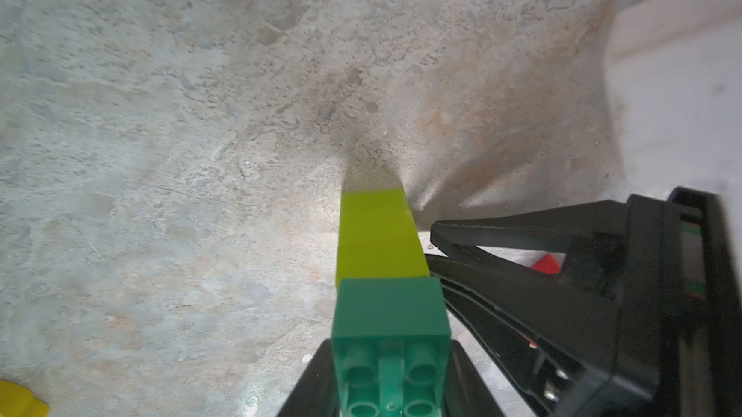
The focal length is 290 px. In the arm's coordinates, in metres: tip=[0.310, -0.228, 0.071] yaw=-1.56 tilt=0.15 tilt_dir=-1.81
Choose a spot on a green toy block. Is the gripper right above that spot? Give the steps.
Green toy block: pixel (389, 332)
Where the gripper would land: (394, 350)
Offset right in the picture ≈ -0.004 m
Offset up in the picture ≈ 0.029 m
Picture right, in the arm's axes = (cos(yaw), sin(yaw)) = (cos(-1.56), sin(-1.56)) = (0.011, -1.000)
Picture up, in the arm's axes = (-sin(yaw), cos(yaw)) = (1.000, 0.011)
Move = offset right × picture right + offset up × picture up = -0.004 × (0.011, -1.000) + 0.029 × (1.000, 0.011) = (0.029, 0.004) m
Goal = tip + move = (0.310, -0.228) + (0.029, 0.004) = (0.339, -0.224) m
Distance to move = √(0.029² + 0.004²) = 0.029 m
Lined up (within 0.02 m)? 0.029 ≥ 0.02, so no
